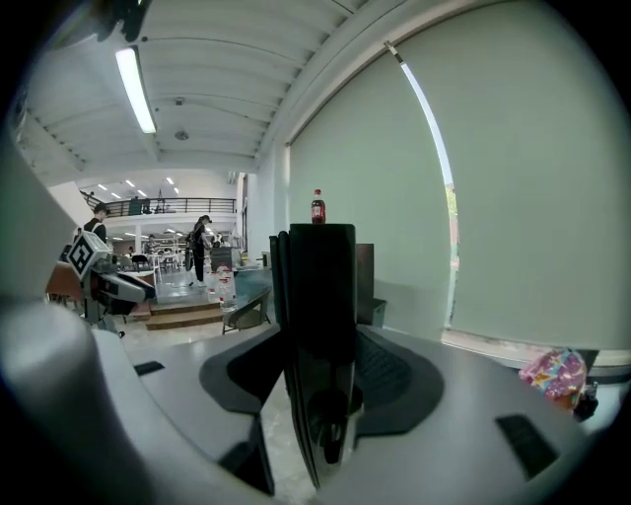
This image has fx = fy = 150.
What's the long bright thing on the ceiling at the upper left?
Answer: A fluorescent light fixture
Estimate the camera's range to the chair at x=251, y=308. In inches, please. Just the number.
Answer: 45.0
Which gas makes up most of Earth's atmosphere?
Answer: Nitrogen
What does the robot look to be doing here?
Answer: It may be reaching toward the bottle, but the task isn't clear from this one frame.
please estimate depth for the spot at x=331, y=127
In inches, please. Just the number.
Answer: 45.0
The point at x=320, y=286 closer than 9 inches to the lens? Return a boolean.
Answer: true
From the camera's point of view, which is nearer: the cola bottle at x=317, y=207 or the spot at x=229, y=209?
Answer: cola bottle at x=317, y=207
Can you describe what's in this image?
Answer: A fisheye view past a dark gripper shows a bright indoor space with pale green blinds on the right, a bottle with a red label near the middle, and people in the background on the left.
